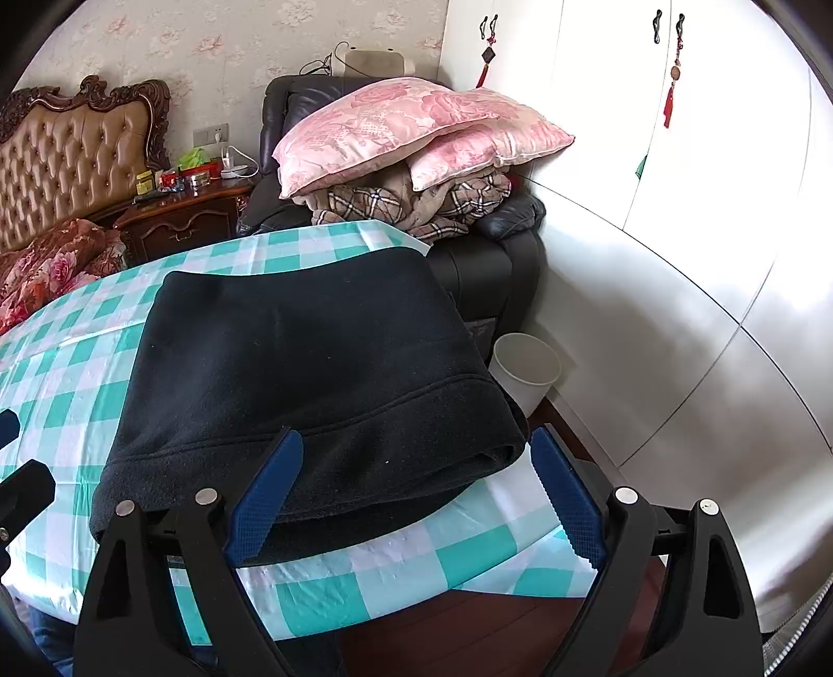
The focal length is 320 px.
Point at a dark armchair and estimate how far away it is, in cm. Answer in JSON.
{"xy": [489, 276], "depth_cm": 87.9}
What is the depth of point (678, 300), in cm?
58.9
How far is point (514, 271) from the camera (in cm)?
91.4
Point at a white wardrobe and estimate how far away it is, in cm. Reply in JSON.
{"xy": [677, 234], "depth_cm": 54.9}
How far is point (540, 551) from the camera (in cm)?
19.4
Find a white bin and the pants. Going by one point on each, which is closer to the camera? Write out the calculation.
White bin: at (525, 369), depth ≈ 104.5 cm
Pants: at (312, 364), depth ≈ 21.4 cm
Depths: 21.4 < 104.5
Closer: pants
